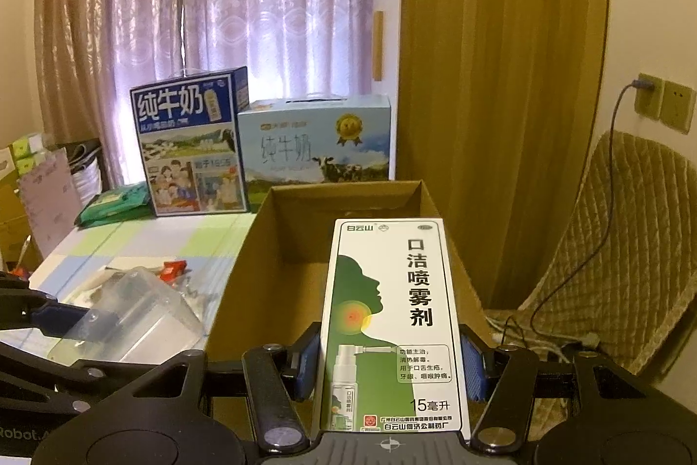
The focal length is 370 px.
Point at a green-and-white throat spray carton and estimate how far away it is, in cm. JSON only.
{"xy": [391, 325], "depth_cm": 13.2}
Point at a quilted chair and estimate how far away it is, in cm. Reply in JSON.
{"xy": [629, 257], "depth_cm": 61.1}
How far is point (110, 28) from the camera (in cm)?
109.8
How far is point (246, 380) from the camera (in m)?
0.079
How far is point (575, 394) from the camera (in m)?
0.070
